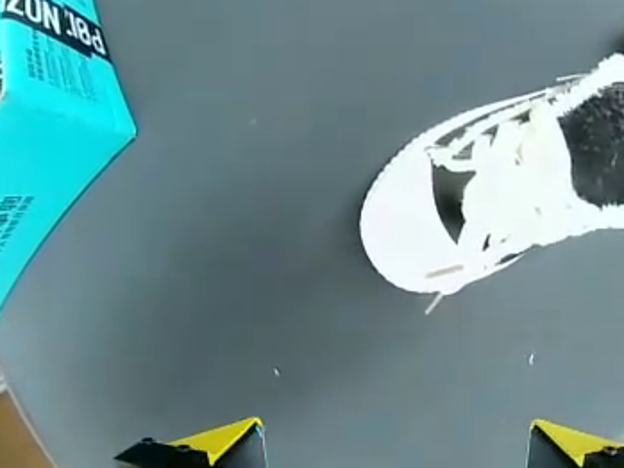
Of point x=158, y=427 and point x=589, y=320, the more remote from the camera is point x=158, y=427.
Of point x=170, y=72 and point x=540, y=408, the more remote from the camera is point x=170, y=72.
Of point x=449, y=134 and point x=428, y=454, the more remote from the camera is point x=428, y=454.
The camera is separated from point x=397, y=163 by 21.8 cm.
Straight-line distance, point x=170, y=72 to point x=397, y=163: 20.7 cm.
